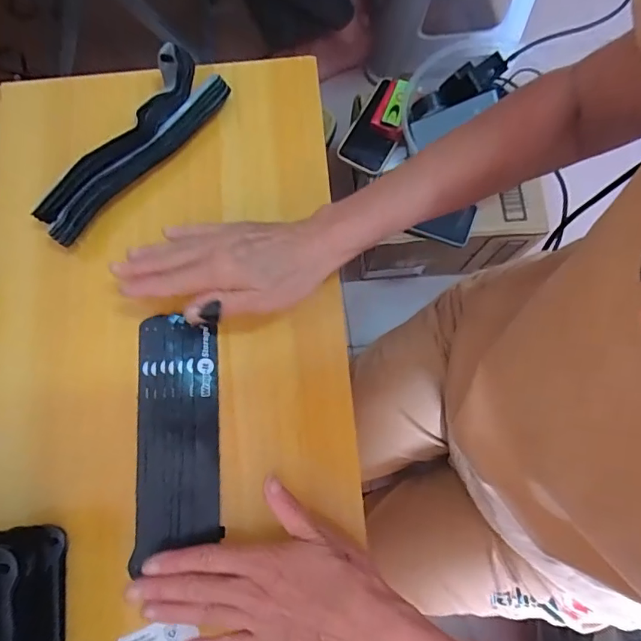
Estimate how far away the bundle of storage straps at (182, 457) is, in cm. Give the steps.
Opposite edges: (151, 316), (138, 577)
Real size ≈ 20.5 cm
Size in pixels = √((151 - 138)² + (577 - 316)²) = 261 px
Focal length ≈ 470 px
Distance from the camera = focal length · real size / size in pixels = 470 · 20.5 / 261 = 36.9 cm
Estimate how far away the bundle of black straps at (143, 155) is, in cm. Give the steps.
Opposite edges: (195, 63), (55, 241)
Real size ≈ 19.5 cm
Size in pixels = √((195 - 55)² + (241 - 63)²) = 226 px
Distance from the camera = focal length · real size / size in pixels = 470 · 19.5 / 226 = 40.6 cm
